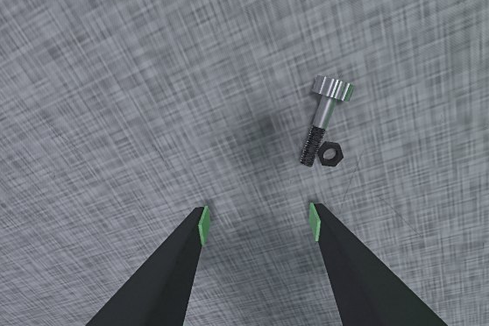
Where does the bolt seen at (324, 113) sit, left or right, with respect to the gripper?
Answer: Right.
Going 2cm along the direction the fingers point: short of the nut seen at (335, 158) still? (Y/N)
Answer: N.
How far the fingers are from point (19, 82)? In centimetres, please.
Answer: 15.7cm.
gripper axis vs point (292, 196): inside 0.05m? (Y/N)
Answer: Y.
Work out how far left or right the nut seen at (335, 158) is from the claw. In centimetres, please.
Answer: 4.5cm to the right.
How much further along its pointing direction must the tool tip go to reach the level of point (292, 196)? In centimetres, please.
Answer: 1.2cm.
